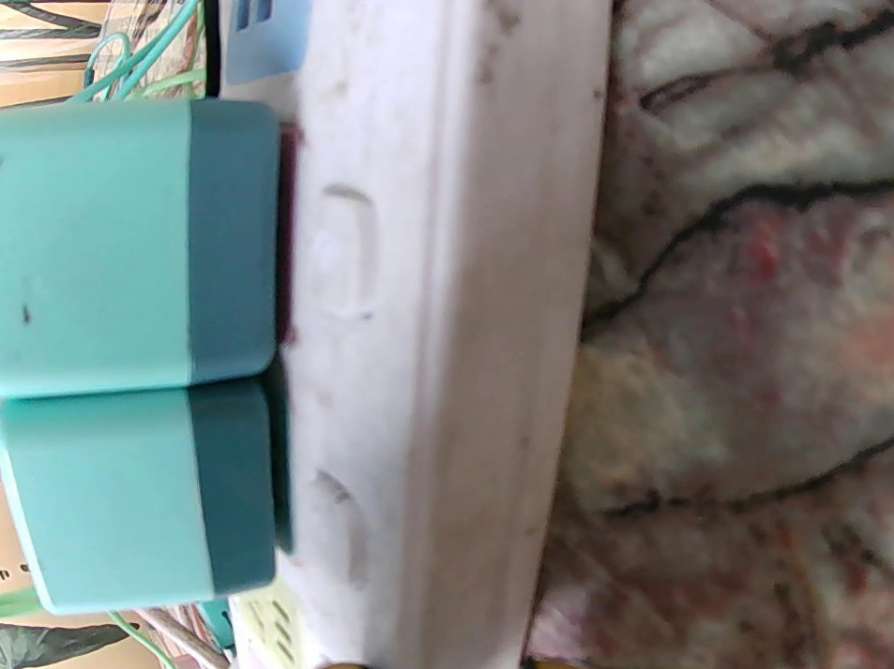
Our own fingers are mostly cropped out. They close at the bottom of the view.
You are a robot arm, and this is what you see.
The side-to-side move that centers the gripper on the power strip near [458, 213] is 0.2cm left.
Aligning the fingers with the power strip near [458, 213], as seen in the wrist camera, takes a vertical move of 6.5cm up.
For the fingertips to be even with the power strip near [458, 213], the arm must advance 0.7cm.
